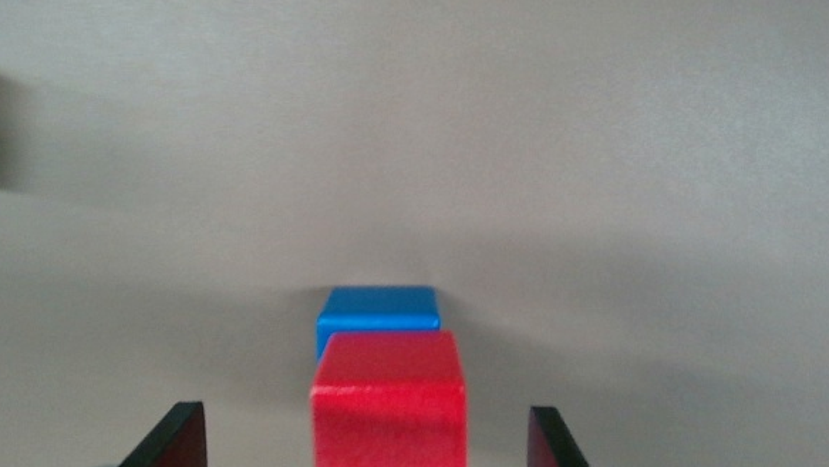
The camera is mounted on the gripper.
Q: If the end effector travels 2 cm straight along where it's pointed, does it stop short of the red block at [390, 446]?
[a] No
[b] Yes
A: a
